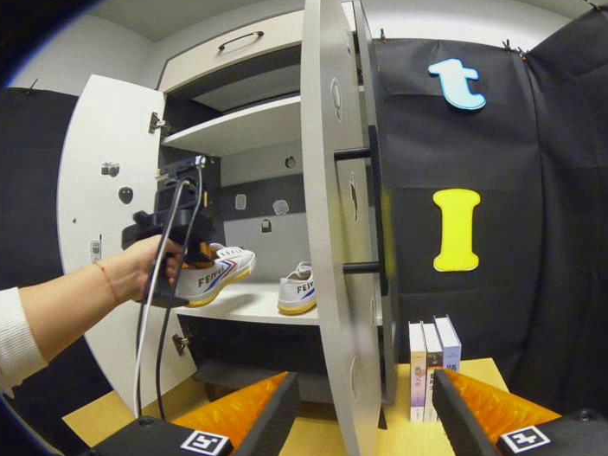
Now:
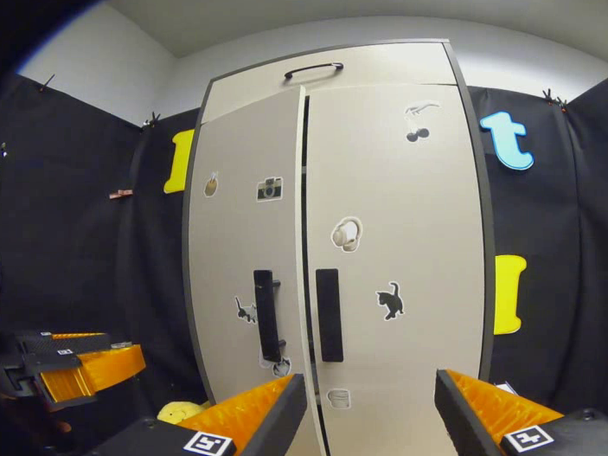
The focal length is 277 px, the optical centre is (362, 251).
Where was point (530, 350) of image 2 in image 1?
[493, 290]
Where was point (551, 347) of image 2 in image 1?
[517, 288]
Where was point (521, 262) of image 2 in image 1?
[474, 197]
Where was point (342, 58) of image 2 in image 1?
[263, 26]
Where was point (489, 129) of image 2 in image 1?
[437, 74]
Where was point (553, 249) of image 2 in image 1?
[513, 185]
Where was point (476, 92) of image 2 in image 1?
[427, 43]
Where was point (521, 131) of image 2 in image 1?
[472, 75]
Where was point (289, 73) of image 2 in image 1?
[222, 46]
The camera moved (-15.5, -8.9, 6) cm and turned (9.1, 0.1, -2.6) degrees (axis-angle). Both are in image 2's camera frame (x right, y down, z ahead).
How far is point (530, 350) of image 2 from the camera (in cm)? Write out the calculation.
Match in image 1: (493, 290)
Lens distortion: too large to triangulate
Depth by eye ≈ 83.5 cm
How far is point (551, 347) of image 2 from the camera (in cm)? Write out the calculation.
Match in image 1: (517, 288)
Lens distortion: too large to triangulate
Depth by eye ≈ 82.8 cm
